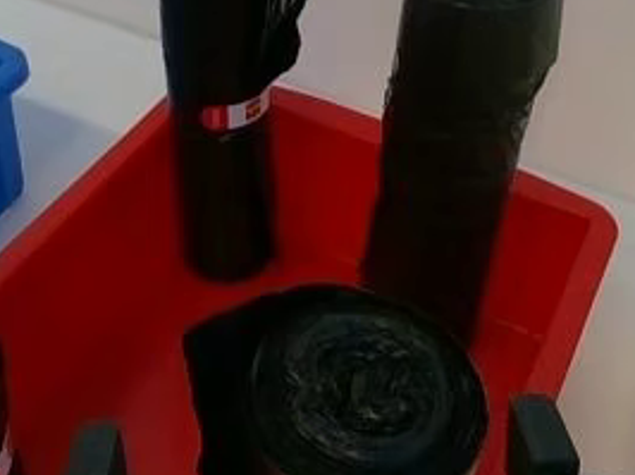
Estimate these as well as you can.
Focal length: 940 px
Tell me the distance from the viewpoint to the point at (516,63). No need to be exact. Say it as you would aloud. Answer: Twenty-seven centimetres
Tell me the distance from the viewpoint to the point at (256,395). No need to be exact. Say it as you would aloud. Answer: Sixteen centimetres
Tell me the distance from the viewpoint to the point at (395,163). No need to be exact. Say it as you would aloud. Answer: Thirty-one centimetres
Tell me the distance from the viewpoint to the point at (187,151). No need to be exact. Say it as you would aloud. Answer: Thirty-five centimetres
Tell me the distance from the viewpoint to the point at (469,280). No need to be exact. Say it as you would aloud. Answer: Thirty-four centimetres
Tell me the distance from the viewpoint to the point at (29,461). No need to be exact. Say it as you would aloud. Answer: Thirty-three centimetres
